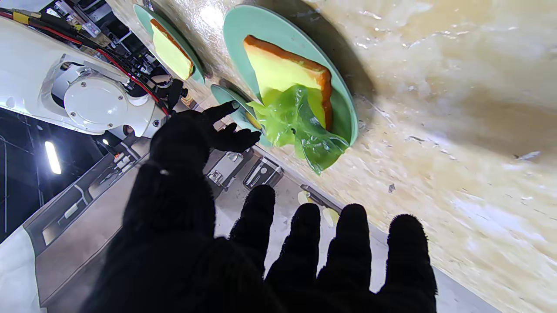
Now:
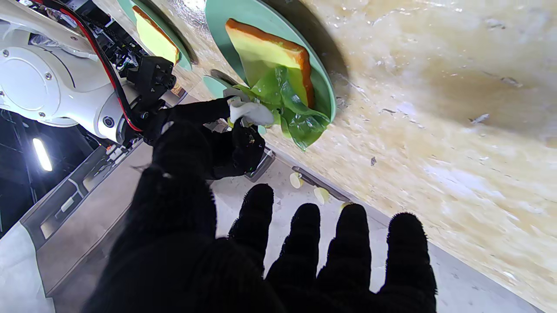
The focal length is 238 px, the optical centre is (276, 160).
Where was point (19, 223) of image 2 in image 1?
[22, 227]
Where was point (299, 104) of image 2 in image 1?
[317, 126]
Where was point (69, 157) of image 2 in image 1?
[78, 160]
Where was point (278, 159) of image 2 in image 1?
[287, 176]
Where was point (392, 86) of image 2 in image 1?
[424, 114]
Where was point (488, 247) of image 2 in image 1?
[518, 290]
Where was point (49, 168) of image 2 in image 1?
[58, 171]
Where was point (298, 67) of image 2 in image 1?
[319, 87]
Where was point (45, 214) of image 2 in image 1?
[48, 219]
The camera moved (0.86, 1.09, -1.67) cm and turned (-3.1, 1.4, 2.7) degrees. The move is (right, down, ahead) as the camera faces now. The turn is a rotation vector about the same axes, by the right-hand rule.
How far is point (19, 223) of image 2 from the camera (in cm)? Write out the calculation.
In image 1: (22, 227)
Lens distortion: too large to triangulate
Estimated depth ≈ 86.0 cm
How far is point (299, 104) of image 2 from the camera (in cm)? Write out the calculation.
In image 1: (317, 126)
Lens distortion: small
Without the rotation = (317, 126) rotated by (3.1, -1.4, -2.7) degrees = (309, 111)
Shift in x = 309 - 299 = 10 px
Pixels from centre = 309 - 276 = 33 px
Depth = (focal length * move right - pixels from centre * move ahead) / shift = (238 * 0.86 - 33 * (-1.67)) / 10 = (204.68 - (-55.11)) / 10 = 259.79 / 10 = 26.0 cm
